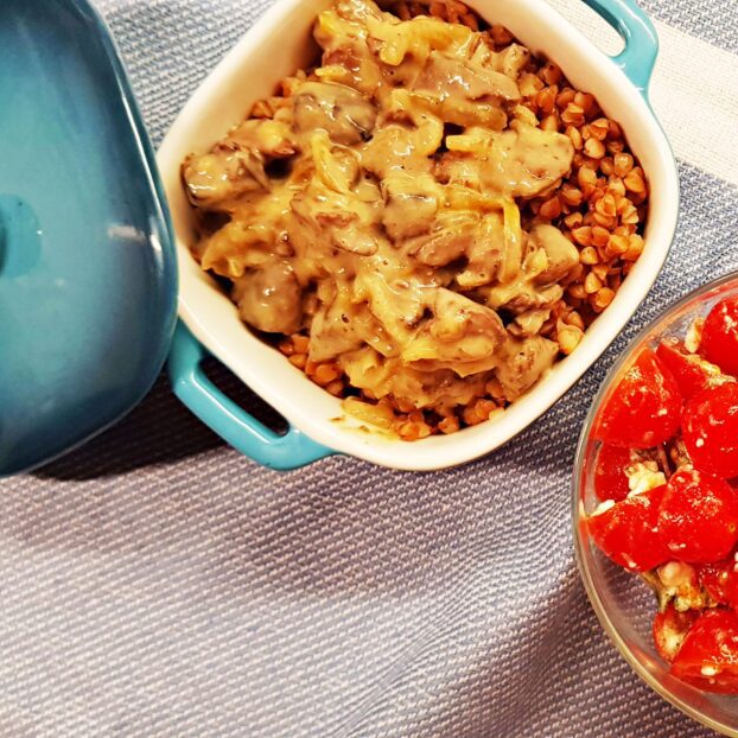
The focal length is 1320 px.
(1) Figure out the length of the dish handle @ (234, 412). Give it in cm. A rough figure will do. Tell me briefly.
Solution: Looks like 5 cm.
